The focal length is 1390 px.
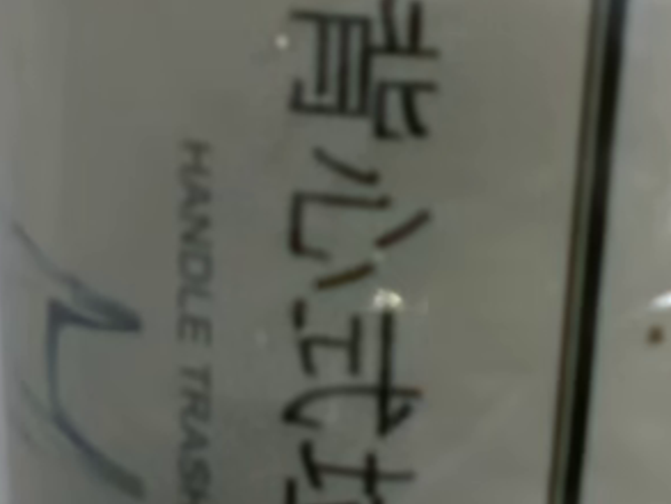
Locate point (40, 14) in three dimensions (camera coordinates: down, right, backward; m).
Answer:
(-0.010, -0.013, -0.062)

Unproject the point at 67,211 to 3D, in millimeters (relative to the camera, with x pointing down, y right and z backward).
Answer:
(-2, -12, -64)

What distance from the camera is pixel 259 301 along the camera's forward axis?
0.060m

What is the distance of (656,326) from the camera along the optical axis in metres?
0.061

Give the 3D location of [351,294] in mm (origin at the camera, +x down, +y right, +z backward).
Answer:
(2, 1, -59)

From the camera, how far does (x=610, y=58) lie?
0.057m

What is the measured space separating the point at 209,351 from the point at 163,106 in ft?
0.036

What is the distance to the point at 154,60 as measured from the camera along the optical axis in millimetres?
60

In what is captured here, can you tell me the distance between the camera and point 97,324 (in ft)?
0.210

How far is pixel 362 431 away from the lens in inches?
2.40

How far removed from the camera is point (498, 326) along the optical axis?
0.196ft

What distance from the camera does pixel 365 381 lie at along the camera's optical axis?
0.060 m

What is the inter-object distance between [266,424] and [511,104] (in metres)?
0.018

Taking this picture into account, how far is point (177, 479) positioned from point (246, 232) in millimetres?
13

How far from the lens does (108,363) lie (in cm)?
6.4

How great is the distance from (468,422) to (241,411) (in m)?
0.010
